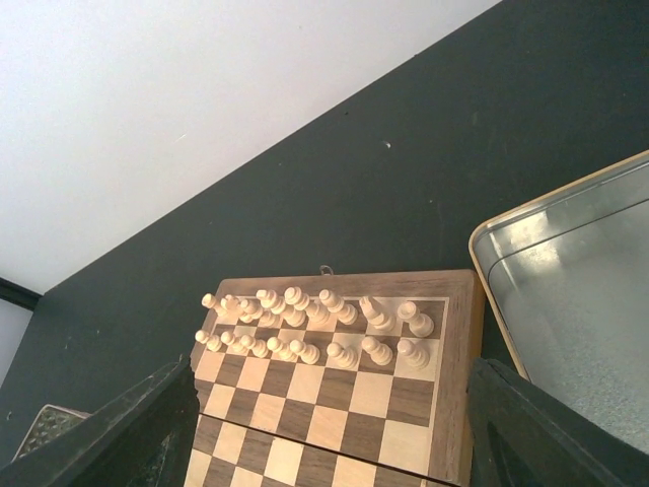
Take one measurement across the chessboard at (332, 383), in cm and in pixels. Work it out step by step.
Physical span: about 14.5 cm
Edges: (327, 452), (342, 275)
Apparent span = sqrt((342 - 327)^2 + (452 - 275)^2) = 178 px
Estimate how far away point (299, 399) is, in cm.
31.8
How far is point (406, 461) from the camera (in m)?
0.250
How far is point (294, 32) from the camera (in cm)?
52.4
